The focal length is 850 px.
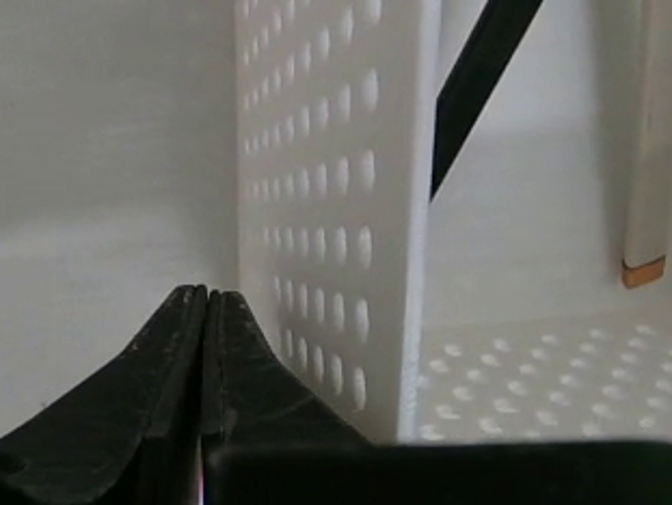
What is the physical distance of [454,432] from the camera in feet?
0.573

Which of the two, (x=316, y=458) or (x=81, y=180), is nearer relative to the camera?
(x=316, y=458)

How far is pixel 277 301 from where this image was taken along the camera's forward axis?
15.2 centimetres

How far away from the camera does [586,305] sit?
0.700 feet

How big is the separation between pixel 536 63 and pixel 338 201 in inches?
3.54

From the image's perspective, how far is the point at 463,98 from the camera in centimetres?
16.0

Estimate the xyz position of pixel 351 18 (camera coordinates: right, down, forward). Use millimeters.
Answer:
(2, -28, 100)

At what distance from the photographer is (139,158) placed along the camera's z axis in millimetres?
173

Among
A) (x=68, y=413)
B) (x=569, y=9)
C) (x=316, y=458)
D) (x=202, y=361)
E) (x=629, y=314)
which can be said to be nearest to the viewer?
(x=316, y=458)

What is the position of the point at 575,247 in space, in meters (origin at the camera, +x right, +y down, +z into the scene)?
(0.055, -0.001, 0.206)

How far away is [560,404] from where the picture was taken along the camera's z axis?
185 mm

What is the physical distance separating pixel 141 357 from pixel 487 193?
10.8 cm

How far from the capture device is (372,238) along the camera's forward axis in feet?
0.329

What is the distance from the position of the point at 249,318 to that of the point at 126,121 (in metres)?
0.066

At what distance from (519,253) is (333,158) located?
3.98 inches

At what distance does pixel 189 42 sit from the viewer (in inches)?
6.60

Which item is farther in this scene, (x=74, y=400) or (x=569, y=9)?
(x=569, y=9)

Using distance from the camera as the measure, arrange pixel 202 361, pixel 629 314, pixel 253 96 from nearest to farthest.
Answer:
1. pixel 202 361
2. pixel 253 96
3. pixel 629 314

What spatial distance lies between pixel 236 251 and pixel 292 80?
0.064 m

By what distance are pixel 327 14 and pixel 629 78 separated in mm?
104

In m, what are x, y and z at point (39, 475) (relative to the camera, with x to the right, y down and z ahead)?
(-0.025, 0.019, 0.069)

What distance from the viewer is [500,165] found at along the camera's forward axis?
7.55 inches
